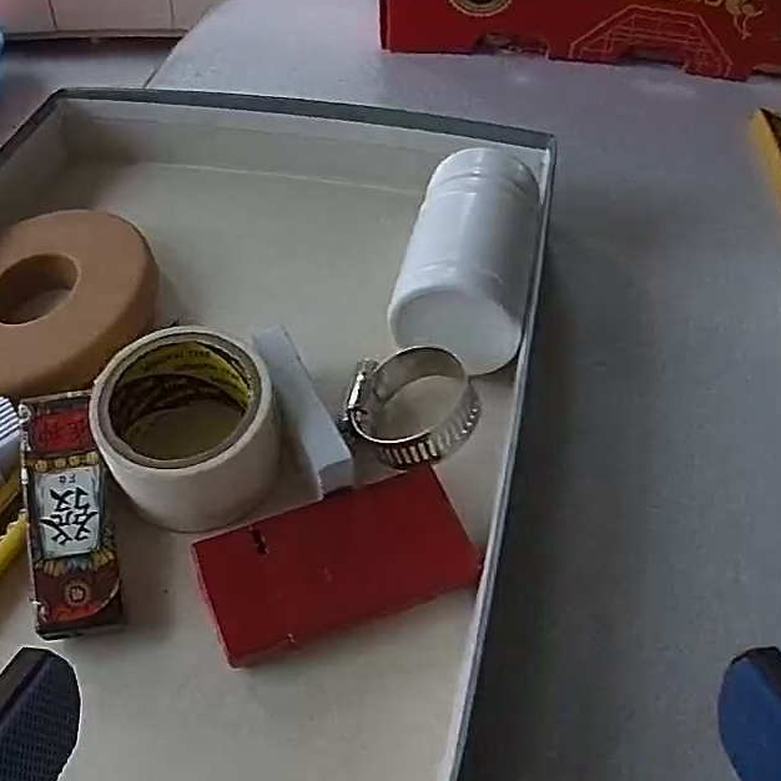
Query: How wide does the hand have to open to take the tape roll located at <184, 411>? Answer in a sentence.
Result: A grasp on the tape roll located at <184, 411> requires a jaw opening of about 45 mm.
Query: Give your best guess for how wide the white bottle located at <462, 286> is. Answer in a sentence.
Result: The white bottle located at <462, 286> has a width of 36 mm.
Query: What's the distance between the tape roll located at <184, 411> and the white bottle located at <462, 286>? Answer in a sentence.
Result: Going straight from the tape roll located at <184, 411> to the white bottle located at <462, 286> covers 89 mm.
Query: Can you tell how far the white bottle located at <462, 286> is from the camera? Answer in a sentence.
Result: Seen from the camera, the white bottle located at <462, 286> lies at a depth of 204 mm.
